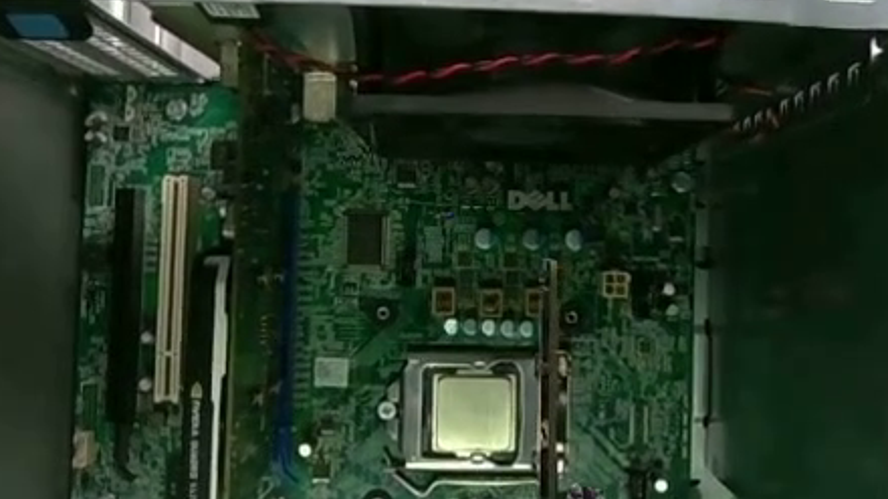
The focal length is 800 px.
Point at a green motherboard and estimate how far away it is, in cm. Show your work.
Location: (338, 388)
Edge pixels: (78, 371), (692, 374)
Span in pixels = √((692 − 78)² + (374 − 371)²) = 614 px
Real span ≈ 24.3 cm
Distance from the camera = focal length × real span / span in pixels = 800 × 24.3 / 614 = 31.7 cm
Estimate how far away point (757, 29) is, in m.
0.178
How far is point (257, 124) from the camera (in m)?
0.264
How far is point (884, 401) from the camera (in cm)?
18.9
